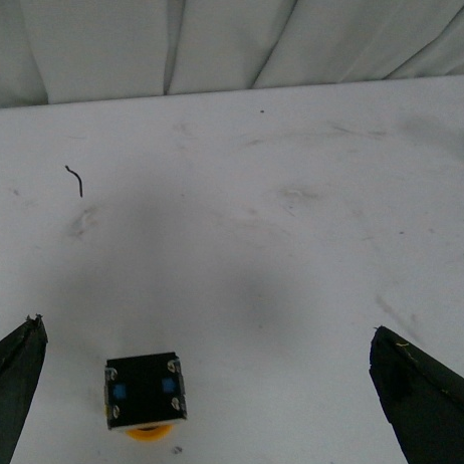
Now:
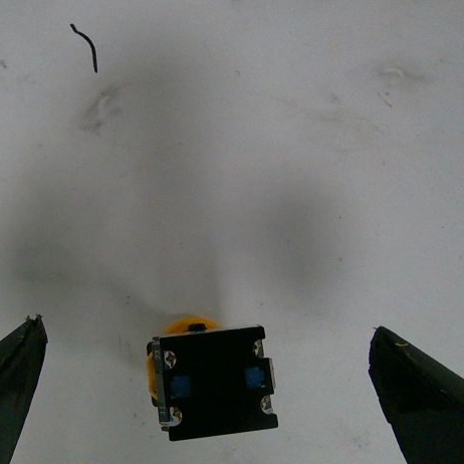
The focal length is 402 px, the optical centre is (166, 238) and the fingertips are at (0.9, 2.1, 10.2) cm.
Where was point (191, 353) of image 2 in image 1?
[127, 369]
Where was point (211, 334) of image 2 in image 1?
[141, 357]
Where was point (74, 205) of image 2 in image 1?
[61, 289]
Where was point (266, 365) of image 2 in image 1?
[176, 377]
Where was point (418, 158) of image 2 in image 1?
[316, 251]
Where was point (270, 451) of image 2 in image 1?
out of view
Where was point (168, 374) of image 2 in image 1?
[111, 383]
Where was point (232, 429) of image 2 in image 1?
[153, 420]
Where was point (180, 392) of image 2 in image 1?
[119, 395]
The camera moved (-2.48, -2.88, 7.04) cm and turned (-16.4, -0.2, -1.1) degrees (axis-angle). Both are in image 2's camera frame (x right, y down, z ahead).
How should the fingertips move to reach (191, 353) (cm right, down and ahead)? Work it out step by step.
Match in image 1: (127, 369)
Lens distortion: small
Without the rotation = (127, 369) rotated by (16.4, 0.2, 1.1) degrees = (129, 249)
Shift in y = 249 - 353 = -104 px
Pixels from centre = 249 - 238 = 11 px
Depth = (focal length × move down - pixels from centre × move ahead) / shift = (402 × (-2.88) - 11 × 7.04) / (-104) = (-1157.76 - 77.44) / (-104) = -1235.2 / (-104) = 11.9 cm
Right of the camera = (x - centre x) × depth / focal length = (191 - 166) × 11.9 / 402 = 0.7 cm
Down from the camera = (y - centre y) × depth / focal length = (353 - 238) × 11.9 / 402 = 3.4 cm
From the fingertips = (right, down, depth) - fingertips = (0.7, 3.4, 11.9) - (0.9, 2.1, 10.2) = (-0.2, 1.3, 1.7) cm
Would the fingertips close on that exact spot? no
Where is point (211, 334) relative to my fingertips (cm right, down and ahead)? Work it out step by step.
Match in image 1: (141, 357)
Lens distortion: small
Without the rotation = (141, 357) rotated by (16.4, 0.2, 1.1) degrees = (142, 238)
Shift in y = 238 - 334 = -96 px
Pixels from centre = 238 - 238 = 0 px
Depth = (focal length × move down - pixels from centre × move ahead) / shift = (402 × (-2.88) - 0 × 7.04) / (-96) = (-1157.76 - 0) / (-96) = -1157.76 / (-96) = 12.1 cm
Right of the camera = (x - centre x) × depth / focal length = (211 - 166) × 12.1 / 402 = 1.4 cm
Down from the camera = (y - centre y) × depth / focal length = (334 - 238) × 12.1 / 402 = 2.9 cm
From the fingertips = (right, down, depth) - fingertips = (1.4, 2.9, 12.1) - (0.9, 2.1, 10.2) = (0.5, 0.8, 1.9) cm
Would the fingertips close on that exact spot? maybe
